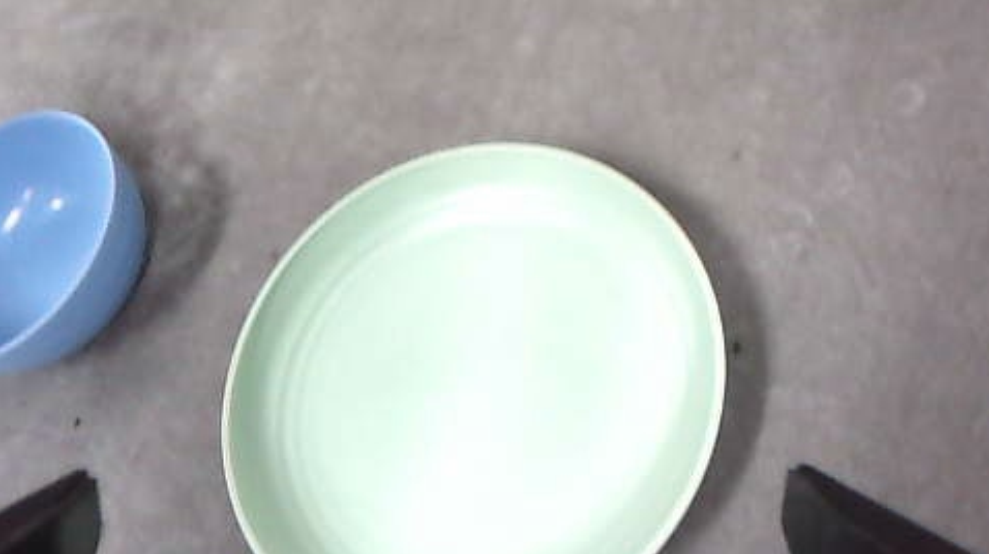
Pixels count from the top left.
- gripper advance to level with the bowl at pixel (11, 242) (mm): 363
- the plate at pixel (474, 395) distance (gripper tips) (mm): 242
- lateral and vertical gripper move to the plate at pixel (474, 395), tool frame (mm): right by 13, then down by 104
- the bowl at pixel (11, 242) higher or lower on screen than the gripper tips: higher
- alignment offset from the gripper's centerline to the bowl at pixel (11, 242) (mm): left by 226, then down by 91
